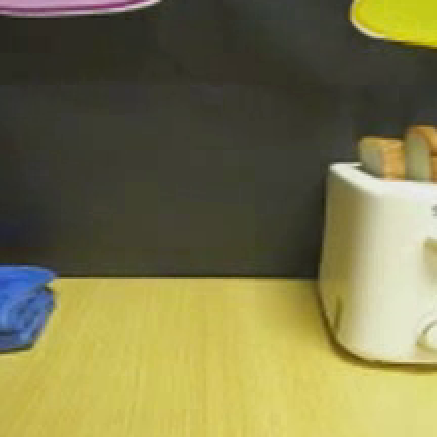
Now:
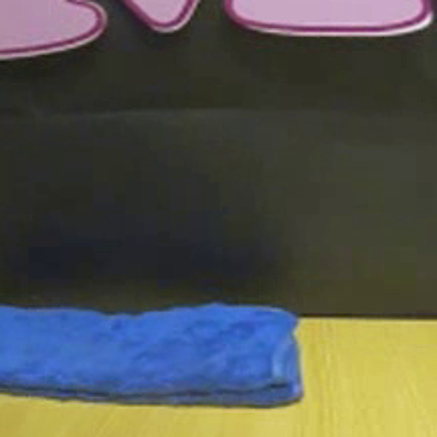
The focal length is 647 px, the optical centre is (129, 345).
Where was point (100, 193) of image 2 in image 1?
out of view
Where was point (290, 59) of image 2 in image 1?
[36, 39]
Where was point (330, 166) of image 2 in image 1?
[76, 136]
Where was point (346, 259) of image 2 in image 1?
[99, 222]
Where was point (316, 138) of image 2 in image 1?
[62, 110]
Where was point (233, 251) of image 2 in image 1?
out of view
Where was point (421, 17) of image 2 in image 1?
out of view
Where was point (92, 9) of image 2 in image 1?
out of view
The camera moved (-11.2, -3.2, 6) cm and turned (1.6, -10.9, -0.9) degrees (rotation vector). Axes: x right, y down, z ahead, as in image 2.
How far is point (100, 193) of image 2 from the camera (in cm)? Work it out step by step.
Match in image 1: out of view, so can't triangulate
Estimated depth ≈ 59.5 cm
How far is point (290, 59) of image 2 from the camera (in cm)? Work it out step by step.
Match in image 1: (36, 39)
Lens distortion: too large to triangulate
Estimated depth ≈ 48.1 cm
